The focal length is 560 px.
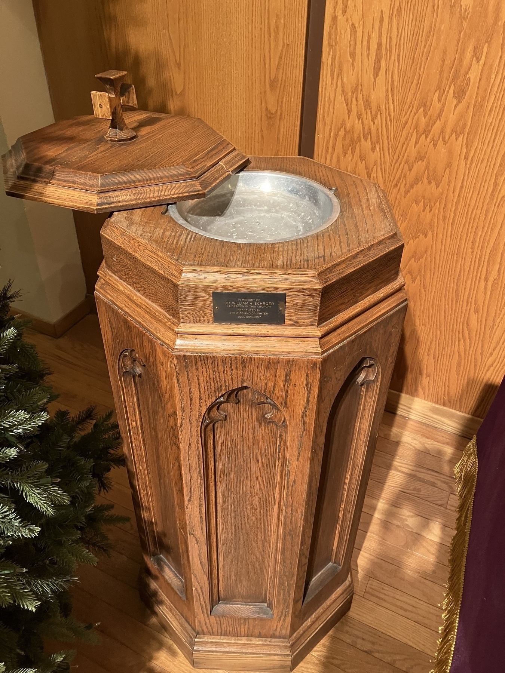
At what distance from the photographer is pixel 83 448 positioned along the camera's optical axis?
1.10m

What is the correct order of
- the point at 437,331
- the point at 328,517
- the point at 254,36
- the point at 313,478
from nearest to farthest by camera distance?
the point at 313,478
the point at 328,517
the point at 254,36
the point at 437,331

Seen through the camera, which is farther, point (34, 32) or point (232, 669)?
point (34, 32)

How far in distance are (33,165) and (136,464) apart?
21.6 inches

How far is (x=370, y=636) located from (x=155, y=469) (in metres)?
0.69

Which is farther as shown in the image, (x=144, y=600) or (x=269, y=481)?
(x=144, y=600)

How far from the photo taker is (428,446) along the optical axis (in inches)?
68.6

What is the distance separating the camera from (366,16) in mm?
1237

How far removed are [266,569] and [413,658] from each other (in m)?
0.47

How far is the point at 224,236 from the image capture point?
927mm

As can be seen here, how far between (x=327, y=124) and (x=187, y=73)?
1.27 feet

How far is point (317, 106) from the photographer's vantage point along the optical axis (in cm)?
140

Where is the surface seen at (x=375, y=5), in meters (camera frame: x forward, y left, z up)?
(1.22, -0.27, 0.72)

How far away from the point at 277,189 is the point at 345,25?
0.52 m

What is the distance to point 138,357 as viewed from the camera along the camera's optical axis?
0.88 meters

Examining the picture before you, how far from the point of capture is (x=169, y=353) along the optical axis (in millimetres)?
769

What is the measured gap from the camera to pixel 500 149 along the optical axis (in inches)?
50.6

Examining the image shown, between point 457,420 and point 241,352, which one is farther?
point 457,420

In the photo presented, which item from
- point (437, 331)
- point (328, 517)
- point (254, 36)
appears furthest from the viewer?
point (437, 331)

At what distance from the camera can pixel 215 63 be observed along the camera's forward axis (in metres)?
1.41

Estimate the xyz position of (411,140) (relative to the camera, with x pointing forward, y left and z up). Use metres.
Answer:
(1.36, -0.38, 0.47)

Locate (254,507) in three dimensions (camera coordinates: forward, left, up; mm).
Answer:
(972, -4, -295)

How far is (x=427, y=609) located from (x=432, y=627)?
0.04 m
